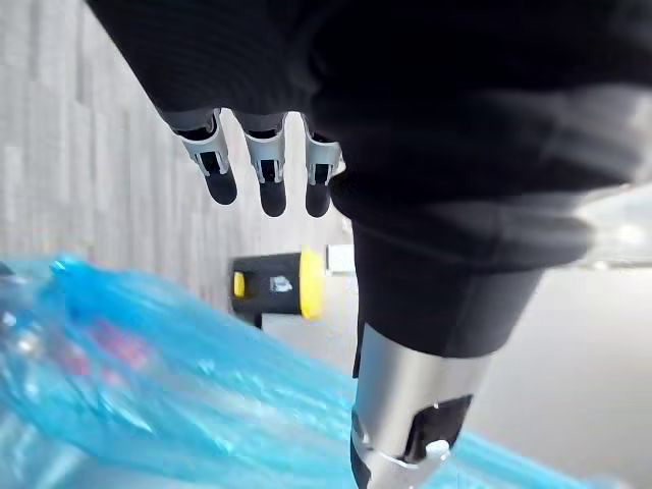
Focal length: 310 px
- estimated 3D distance, pixel (25,153) to pixel (110,87): 30.0 centimetres
- depth reading for pixel (420,426): 8.0 centimetres
- depth of pixel (480,286): 6.0 centimetres
- nearer the camera, pixel (183,247) or pixel (364,254): pixel (364,254)
- pixel (403,467) vs pixel (25,153) farther: pixel (25,153)
- sensor-to-pixel (110,87) distance: 81.9 centimetres
- pixel (364,254) to pixel (480,286) dist: 2.5 centimetres
